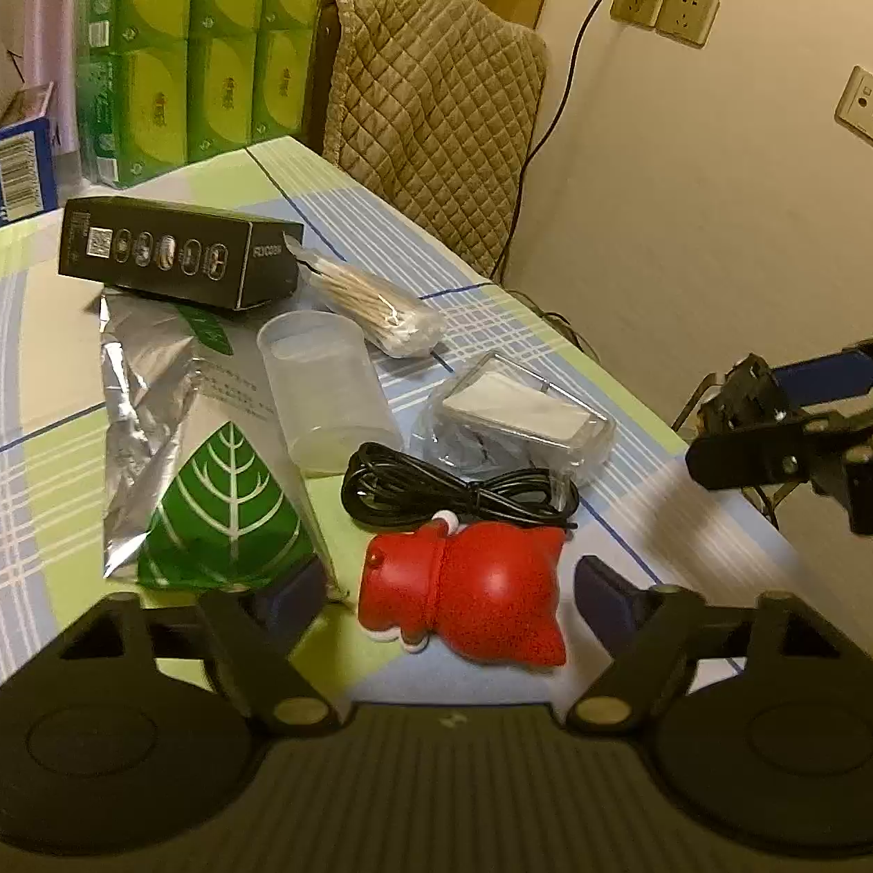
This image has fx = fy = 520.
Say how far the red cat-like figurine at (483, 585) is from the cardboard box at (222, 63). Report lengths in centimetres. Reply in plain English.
roughly 50.7 cm
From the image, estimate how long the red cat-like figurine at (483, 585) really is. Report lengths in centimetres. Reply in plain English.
About 6.3 cm, I think.
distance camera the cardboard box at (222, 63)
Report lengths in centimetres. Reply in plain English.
35.9 cm from the camera.
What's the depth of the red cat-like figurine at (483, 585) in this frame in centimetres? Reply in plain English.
Depth: 15.3 cm.
